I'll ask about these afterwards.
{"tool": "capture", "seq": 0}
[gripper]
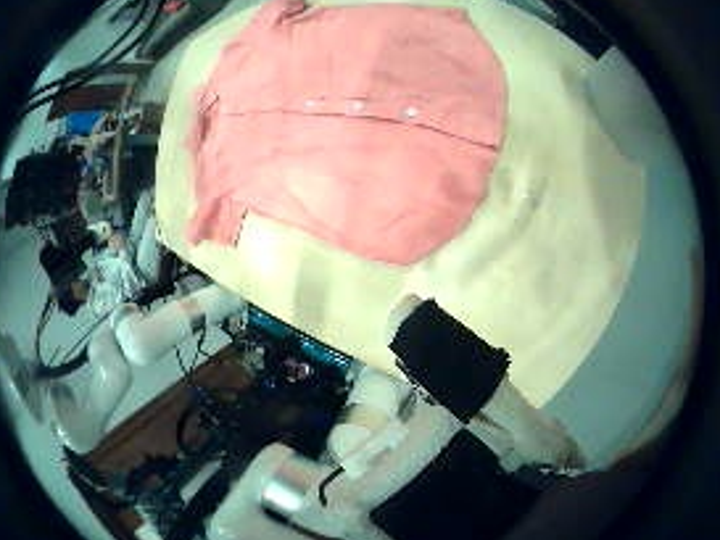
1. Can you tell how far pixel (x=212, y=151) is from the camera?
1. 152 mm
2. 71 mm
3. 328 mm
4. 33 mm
3. 328 mm
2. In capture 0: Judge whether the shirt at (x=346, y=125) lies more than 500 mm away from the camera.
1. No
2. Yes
1. No
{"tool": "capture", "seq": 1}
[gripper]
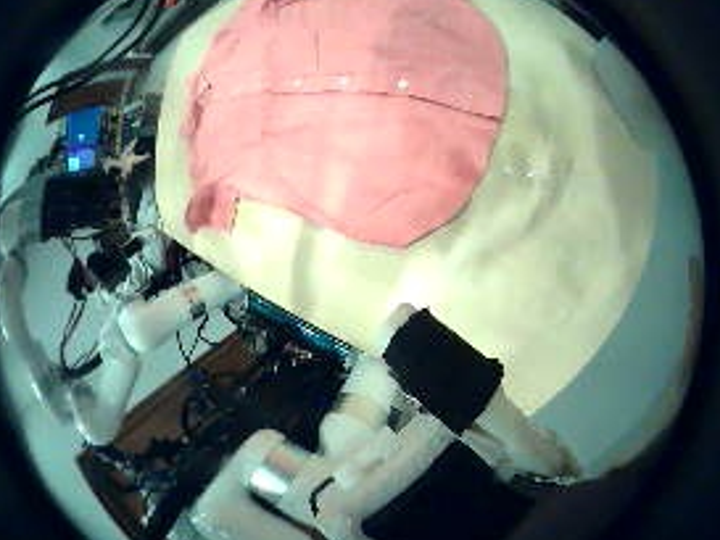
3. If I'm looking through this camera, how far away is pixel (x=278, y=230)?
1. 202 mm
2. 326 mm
2. 326 mm
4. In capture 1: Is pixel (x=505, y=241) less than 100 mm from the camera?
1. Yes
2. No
2. No
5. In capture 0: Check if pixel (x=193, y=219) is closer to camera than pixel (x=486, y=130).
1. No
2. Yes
1. No
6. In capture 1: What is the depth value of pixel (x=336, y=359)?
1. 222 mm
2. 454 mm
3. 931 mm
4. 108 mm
2. 454 mm
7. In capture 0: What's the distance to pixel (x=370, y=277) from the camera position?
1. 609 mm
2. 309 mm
2. 309 mm
